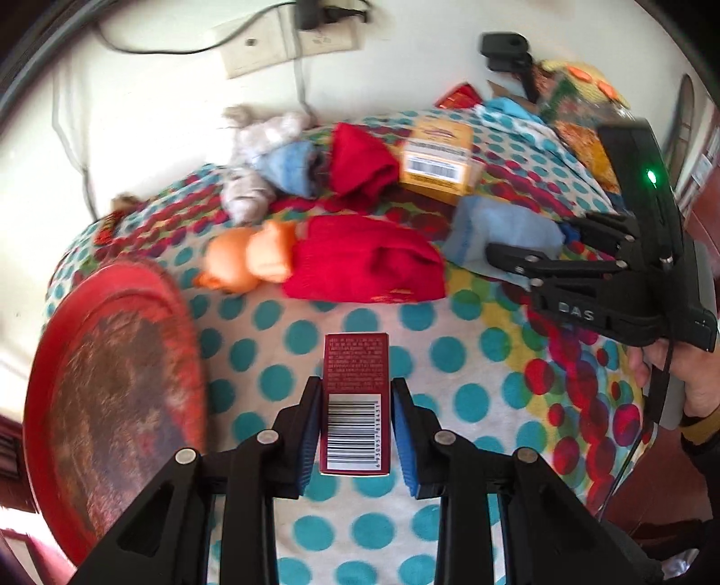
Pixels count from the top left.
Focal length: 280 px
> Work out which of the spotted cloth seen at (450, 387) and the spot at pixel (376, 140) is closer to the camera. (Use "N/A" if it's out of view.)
The spotted cloth seen at (450, 387).
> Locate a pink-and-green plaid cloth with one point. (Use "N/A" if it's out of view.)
N/A
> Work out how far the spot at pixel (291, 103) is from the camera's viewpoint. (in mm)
298 mm.
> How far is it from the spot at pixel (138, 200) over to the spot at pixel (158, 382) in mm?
328 mm.
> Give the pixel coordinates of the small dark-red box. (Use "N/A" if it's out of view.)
(356, 405)
